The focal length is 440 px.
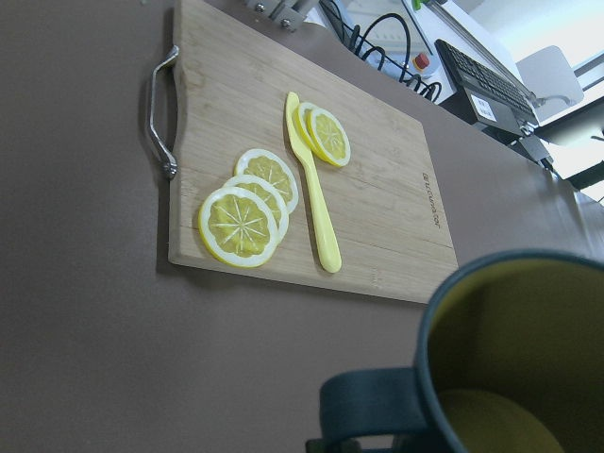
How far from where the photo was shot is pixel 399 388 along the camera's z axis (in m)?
0.113

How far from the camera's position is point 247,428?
27.2 cm

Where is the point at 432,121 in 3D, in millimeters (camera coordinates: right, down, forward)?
(185, -153, 624)

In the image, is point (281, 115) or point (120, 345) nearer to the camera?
point (120, 345)

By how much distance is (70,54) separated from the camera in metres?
0.291

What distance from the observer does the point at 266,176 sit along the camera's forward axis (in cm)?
33.5

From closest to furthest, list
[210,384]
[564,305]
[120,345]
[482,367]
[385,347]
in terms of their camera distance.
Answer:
[564,305]
[482,367]
[120,345]
[210,384]
[385,347]

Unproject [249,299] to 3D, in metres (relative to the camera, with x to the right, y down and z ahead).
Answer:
(-0.037, 0.050, 0.309)

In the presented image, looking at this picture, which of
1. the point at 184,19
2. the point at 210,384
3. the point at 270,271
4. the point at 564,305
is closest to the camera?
the point at 564,305

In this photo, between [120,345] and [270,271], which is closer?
[120,345]

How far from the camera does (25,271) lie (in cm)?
22.6

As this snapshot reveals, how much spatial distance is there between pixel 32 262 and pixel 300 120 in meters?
0.234

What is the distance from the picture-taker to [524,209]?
72.6 cm

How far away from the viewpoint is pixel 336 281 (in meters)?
0.349

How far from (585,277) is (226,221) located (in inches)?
8.30

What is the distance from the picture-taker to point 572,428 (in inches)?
6.15

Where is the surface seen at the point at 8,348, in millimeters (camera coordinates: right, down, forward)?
(-141, 57, 209)

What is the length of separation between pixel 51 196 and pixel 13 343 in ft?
0.271

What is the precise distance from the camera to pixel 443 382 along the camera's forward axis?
0.559ft

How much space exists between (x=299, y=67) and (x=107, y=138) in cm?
21.6

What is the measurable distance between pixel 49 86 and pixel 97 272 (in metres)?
0.123

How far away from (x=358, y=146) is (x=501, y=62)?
120.9 cm

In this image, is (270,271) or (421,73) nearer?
(270,271)
